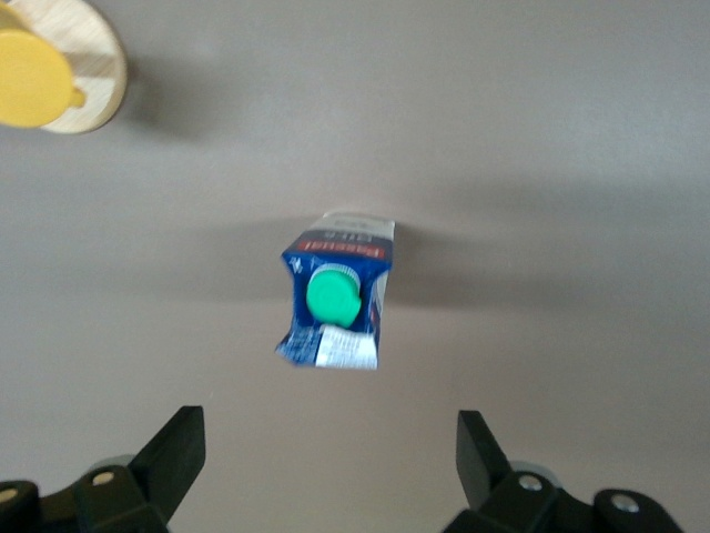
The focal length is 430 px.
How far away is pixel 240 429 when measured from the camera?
52.3cm

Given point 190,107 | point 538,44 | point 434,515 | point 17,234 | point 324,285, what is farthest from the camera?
point 434,515

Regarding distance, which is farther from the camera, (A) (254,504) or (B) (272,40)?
(A) (254,504)

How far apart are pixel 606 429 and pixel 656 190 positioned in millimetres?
271

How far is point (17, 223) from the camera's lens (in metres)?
0.47

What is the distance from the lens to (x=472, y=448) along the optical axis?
0.423 feet

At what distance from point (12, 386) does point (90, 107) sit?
1.190 ft

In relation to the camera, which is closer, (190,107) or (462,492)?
(190,107)

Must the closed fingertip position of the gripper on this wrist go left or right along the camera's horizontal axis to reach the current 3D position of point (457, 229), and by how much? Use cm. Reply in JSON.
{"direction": "right", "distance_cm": 11.3}

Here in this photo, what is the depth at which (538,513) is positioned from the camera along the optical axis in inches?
3.66

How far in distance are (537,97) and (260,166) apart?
0.920 ft

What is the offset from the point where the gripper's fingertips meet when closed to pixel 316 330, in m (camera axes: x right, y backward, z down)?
(-0.016, -0.108, -0.025)

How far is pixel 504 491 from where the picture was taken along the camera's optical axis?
102 mm

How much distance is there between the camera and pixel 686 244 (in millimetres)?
433

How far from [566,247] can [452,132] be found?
0.17 metres

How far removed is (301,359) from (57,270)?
37.6cm

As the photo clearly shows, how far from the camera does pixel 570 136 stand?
16.33 inches

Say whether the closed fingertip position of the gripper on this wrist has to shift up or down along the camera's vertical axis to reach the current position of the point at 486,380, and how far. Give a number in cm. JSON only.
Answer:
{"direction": "down", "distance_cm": 6.1}

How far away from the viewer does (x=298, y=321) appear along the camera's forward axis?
0.899ft

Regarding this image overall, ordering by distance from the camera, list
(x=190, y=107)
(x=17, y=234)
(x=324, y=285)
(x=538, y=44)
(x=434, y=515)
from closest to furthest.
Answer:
(x=324, y=285)
(x=538, y=44)
(x=190, y=107)
(x=17, y=234)
(x=434, y=515)

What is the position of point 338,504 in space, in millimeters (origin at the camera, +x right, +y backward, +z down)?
(-25, -542, 296)

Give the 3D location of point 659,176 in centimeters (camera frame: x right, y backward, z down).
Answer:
(29.6, -41.8, -9.4)

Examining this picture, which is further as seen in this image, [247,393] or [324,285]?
[247,393]

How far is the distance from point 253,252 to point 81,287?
20.9cm

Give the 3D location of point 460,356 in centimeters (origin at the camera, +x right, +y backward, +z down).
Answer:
(11.4, -48.0, 9.6)

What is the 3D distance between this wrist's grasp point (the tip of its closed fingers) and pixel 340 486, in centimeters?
42.5

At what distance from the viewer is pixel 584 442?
1.629 feet
